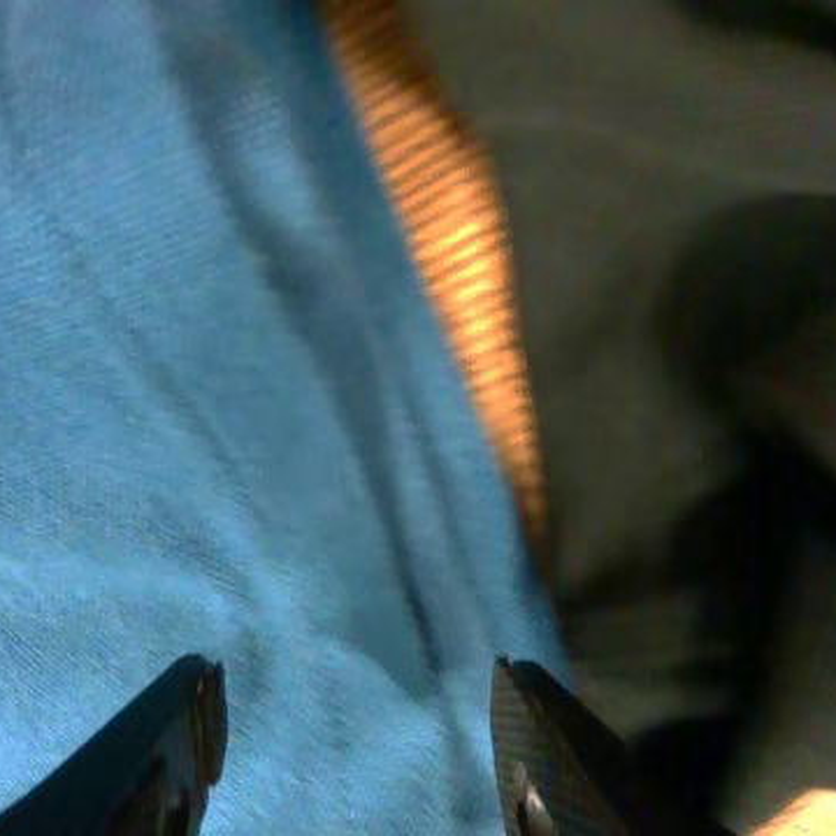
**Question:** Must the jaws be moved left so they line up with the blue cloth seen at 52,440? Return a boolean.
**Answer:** True

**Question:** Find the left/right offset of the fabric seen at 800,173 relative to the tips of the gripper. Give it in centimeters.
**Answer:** 4.8 cm to the right

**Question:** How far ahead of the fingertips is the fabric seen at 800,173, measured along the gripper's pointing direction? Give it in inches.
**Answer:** Approx. 0.5 in

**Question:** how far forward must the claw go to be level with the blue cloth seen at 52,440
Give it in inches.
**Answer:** Approx. 1.1 in

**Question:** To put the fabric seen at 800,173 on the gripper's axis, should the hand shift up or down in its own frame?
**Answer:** Up

